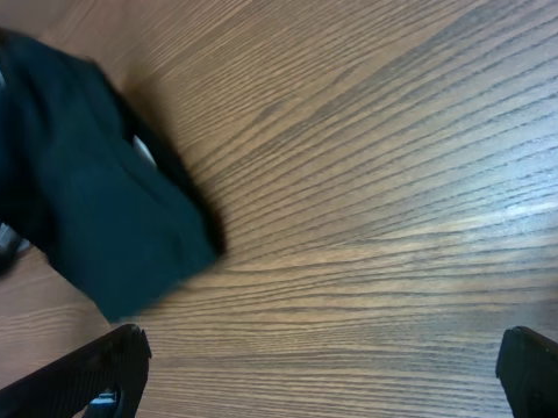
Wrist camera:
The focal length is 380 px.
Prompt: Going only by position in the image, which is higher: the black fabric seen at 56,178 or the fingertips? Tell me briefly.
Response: The black fabric seen at 56,178 is higher in the image.

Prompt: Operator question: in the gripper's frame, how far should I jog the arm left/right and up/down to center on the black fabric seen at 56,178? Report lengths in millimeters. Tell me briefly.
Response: Shift 244 millimeters to the left and 45 millimeters down.

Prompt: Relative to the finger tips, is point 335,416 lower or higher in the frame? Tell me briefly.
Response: In the frame, point 335,416 appears lower than the finger tips.

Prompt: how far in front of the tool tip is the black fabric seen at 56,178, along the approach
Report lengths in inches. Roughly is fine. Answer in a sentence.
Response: Along where the gripper points, the separation between its tips and the black fabric seen at 56,178 is 10 inches.

